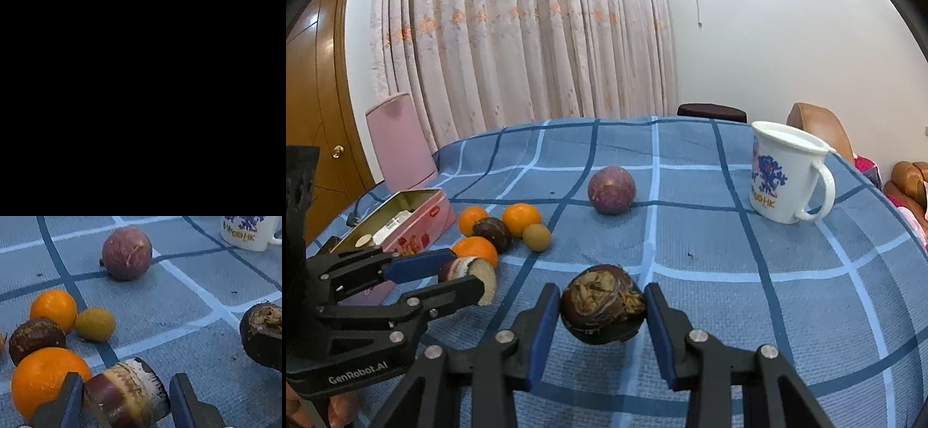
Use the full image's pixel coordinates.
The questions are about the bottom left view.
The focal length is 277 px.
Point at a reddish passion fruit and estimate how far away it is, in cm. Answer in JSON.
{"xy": [127, 253], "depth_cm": 24.2}
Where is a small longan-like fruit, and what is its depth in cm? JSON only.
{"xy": [95, 323], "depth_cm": 19.5}
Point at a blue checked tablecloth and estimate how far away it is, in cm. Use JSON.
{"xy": [211, 360], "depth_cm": 19.2}
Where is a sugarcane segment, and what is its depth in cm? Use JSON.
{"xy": [127, 400], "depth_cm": 11.0}
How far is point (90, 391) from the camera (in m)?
0.11
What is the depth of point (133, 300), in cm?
24.6
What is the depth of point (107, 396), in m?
0.11
